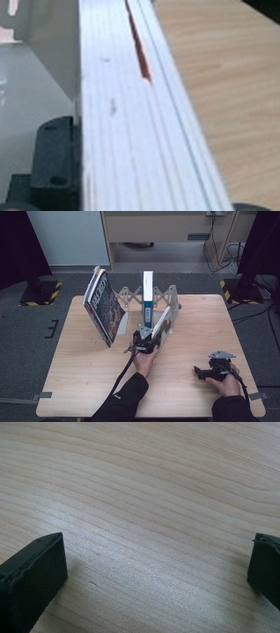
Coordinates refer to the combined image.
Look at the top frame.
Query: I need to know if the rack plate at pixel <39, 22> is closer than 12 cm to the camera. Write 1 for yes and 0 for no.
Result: 0
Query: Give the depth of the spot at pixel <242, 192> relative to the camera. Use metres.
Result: about 0.251 m
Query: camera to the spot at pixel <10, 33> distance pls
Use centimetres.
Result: about 30.9 cm
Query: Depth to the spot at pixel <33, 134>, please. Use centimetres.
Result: about 23.1 cm
